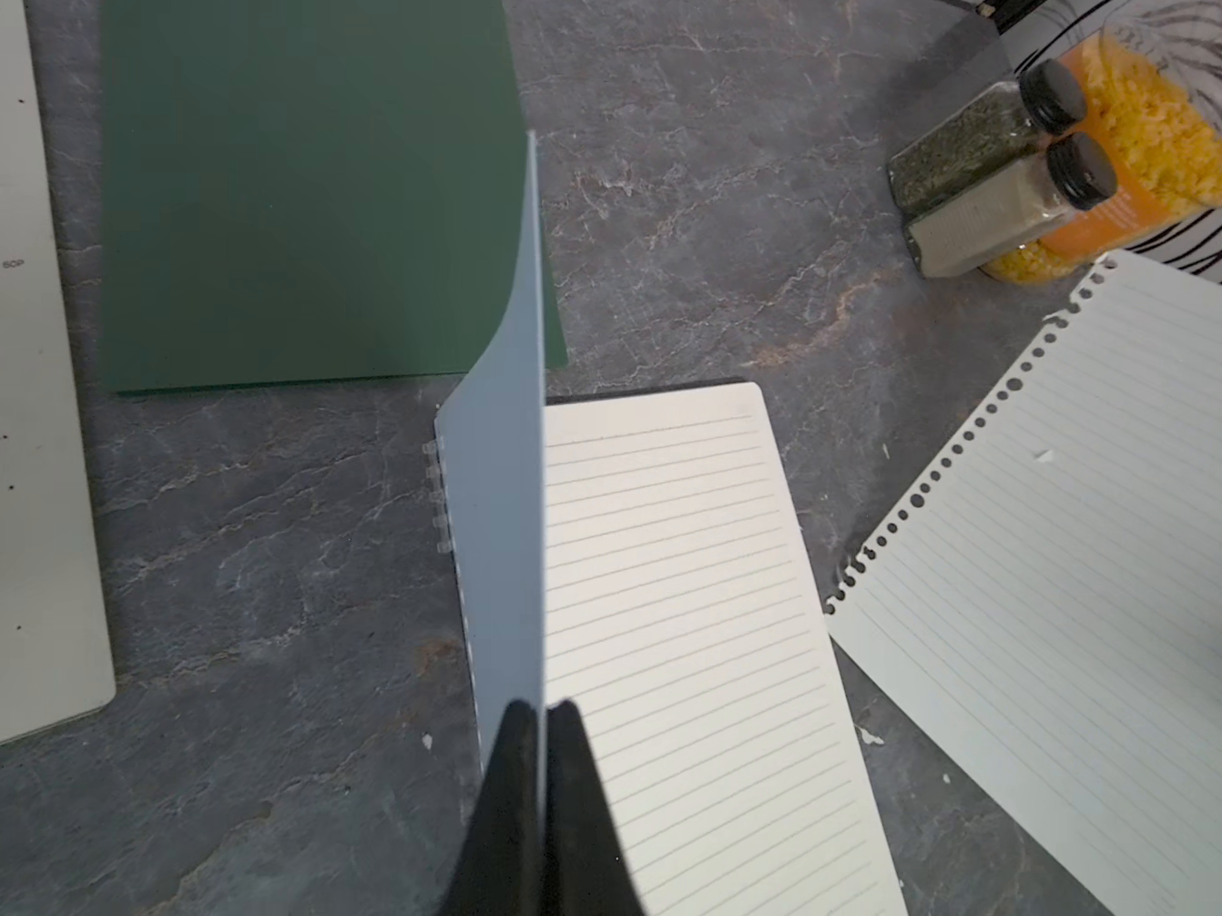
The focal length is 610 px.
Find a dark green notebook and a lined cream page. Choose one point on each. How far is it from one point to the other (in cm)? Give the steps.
Dark green notebook: at (315, 125), depth ≈ 28.0 cm
Lined cream page: at (691, 656), depth ≈ 28.3 cm
Offset across the image ≈ 28.6 cm
Depth offset = 28.3 - 28.0 = 0.3 cm
Straight-line distance = sqrt(offset across the image^2 + depth offset^2) = sqrt(28.6^2 + 0.3^2) = 28.6 cm
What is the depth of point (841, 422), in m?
0.37
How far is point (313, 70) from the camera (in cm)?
28.7
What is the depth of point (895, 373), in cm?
40.0
